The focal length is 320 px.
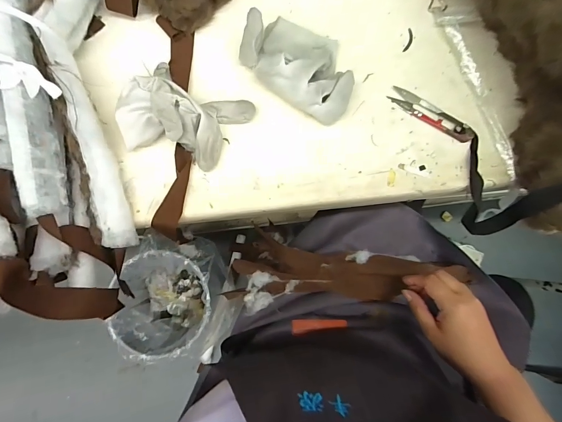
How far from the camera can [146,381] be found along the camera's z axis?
110.2 centimetres

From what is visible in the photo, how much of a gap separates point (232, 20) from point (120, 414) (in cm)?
127.0

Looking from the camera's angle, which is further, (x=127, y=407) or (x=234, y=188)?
(x=127, y=407)

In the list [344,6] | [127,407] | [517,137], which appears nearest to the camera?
[517,137]

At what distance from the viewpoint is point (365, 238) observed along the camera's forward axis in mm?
436

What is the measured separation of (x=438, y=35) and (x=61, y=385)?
1476mm

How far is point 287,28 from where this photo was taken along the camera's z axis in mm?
363

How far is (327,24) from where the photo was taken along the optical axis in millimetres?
380

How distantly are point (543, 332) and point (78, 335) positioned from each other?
1622 mm

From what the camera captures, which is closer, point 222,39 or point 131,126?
point 131,126

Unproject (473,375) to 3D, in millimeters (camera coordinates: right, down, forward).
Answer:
(206, 177, 342)

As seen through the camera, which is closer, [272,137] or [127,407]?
[272,137]

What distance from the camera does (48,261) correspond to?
305 mm

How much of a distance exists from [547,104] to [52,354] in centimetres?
148.4

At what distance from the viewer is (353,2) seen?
0.38 meters

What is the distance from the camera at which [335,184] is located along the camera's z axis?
0.35 metres

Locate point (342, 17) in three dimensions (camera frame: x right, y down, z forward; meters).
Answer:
(0.074, -0.231, 0.380)

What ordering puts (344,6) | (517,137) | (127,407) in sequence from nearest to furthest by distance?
(517,137) < (344,6) < (127,407)

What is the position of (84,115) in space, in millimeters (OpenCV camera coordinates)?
(-199, -97, 324)

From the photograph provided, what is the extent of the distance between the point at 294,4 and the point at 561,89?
29.1 centimetres

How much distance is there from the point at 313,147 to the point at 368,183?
73 mm

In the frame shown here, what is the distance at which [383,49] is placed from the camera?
1.222ft

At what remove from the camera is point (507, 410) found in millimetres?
323
